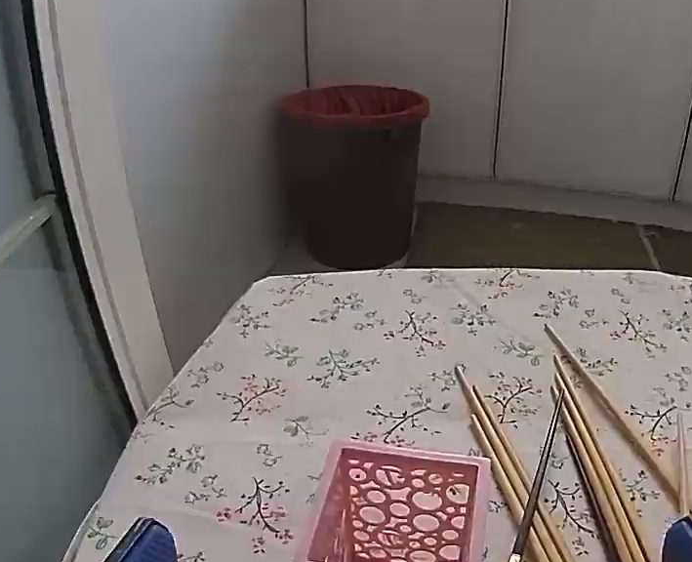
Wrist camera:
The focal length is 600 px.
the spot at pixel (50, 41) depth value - 33 cm
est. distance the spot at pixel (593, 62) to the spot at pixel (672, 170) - 30 cm
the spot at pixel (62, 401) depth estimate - 40 cm
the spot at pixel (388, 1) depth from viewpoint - 111 cm
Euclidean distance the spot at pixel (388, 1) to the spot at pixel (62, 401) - 100 cm
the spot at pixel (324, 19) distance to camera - 116 cm
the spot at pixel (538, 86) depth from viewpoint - 114 cm
